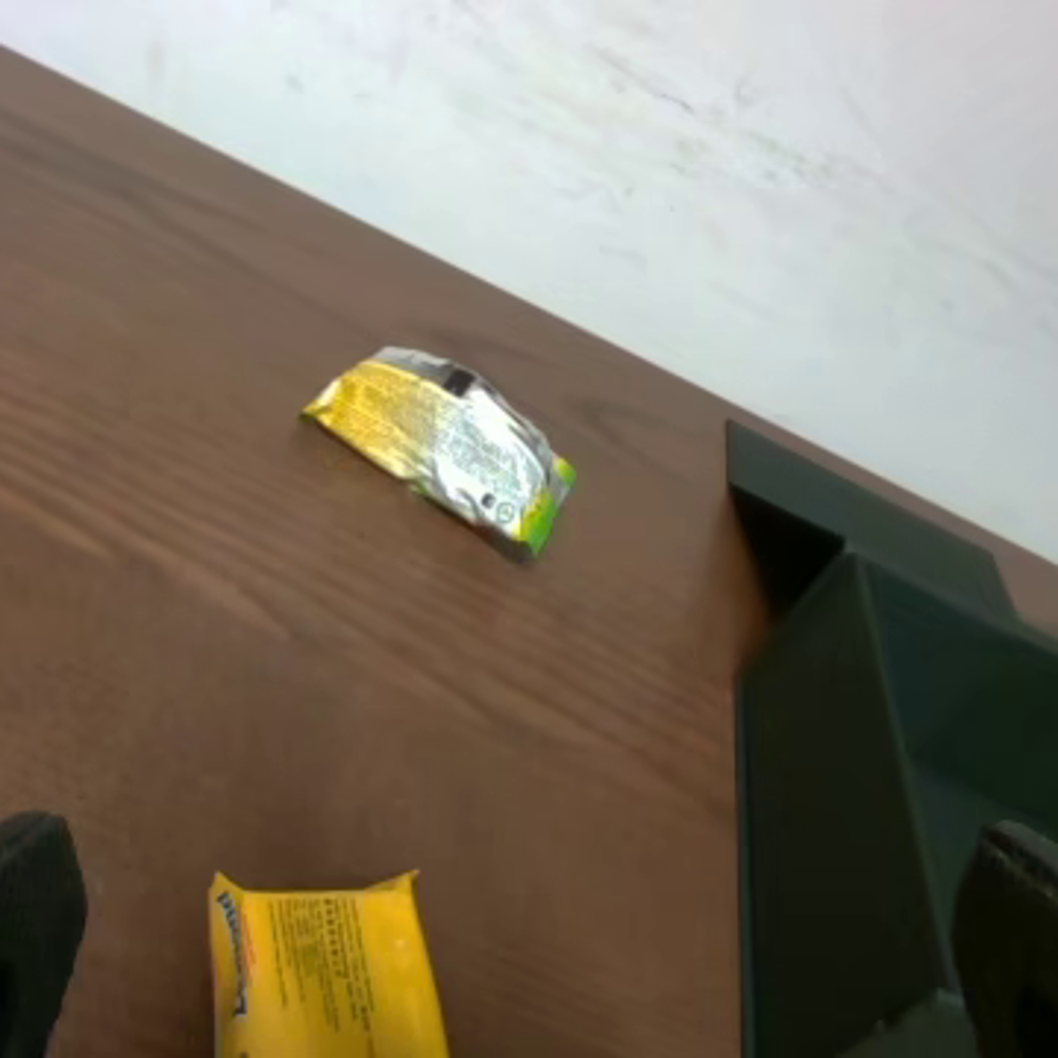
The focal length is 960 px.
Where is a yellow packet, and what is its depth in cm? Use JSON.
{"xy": [318, 953], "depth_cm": 21.7}
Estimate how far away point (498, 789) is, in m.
0.31
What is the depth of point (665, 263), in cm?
60.7
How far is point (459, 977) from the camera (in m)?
0.26
